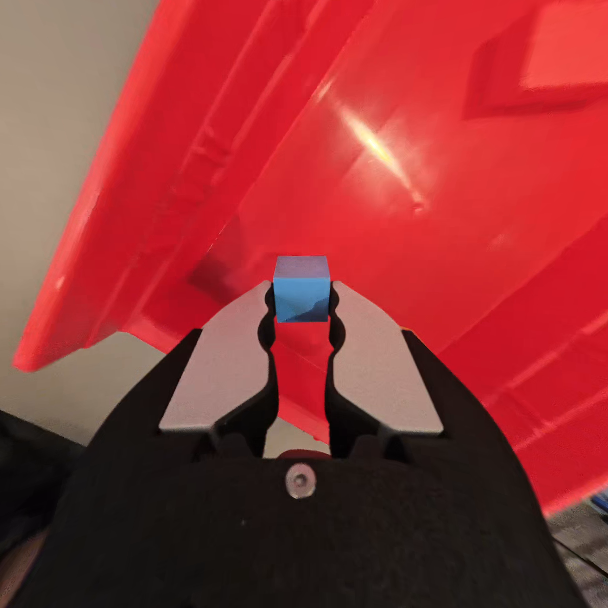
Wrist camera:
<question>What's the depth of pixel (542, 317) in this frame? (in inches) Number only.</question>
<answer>6.3</answer>
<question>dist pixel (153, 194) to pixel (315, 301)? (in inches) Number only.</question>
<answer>2.9</answer>
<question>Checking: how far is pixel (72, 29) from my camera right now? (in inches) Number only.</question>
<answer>5.0</answer>
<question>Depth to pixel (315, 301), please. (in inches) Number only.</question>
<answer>4.7</answer>
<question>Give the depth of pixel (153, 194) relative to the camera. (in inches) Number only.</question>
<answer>3.1</answer>
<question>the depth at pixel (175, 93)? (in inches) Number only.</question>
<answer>2.4</answer>
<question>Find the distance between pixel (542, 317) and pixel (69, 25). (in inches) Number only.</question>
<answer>12.0</answer>
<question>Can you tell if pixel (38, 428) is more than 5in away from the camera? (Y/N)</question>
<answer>Y</answer>
